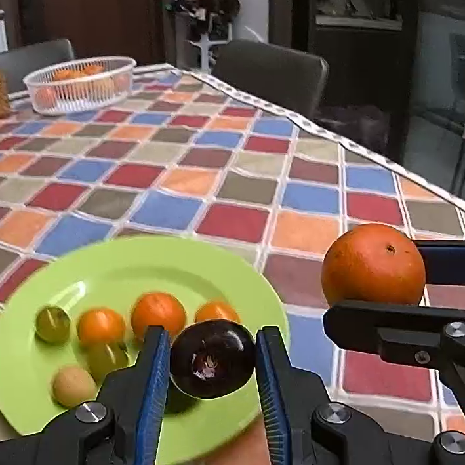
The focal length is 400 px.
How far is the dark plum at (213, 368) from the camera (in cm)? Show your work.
Actual span: about 2.5 cm
Opposite edges: (213, 319), (213, 399)
Apparent span = 399 - 319 = 80 px
Distance = focal length * actual span / apparent span = 400 * 2.5 / 80 = 12.5 cm
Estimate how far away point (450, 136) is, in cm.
123.8
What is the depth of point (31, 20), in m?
1.884
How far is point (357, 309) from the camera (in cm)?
12.2
